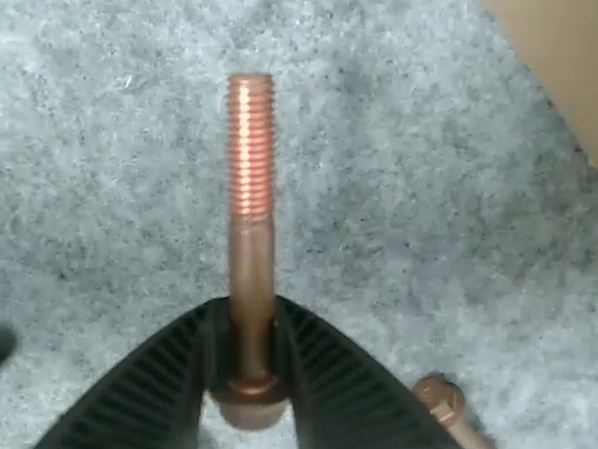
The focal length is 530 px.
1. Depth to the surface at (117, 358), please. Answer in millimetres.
approximately 190 mm
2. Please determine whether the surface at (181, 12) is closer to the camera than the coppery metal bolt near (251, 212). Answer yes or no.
no
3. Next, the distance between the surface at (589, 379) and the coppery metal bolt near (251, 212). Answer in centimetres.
approximately 16.6 cm
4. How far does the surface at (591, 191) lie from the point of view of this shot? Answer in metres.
approximately 0.172 m
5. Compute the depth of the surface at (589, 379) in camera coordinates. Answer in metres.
approximately 0.207 m
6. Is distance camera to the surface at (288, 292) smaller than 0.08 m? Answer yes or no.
no
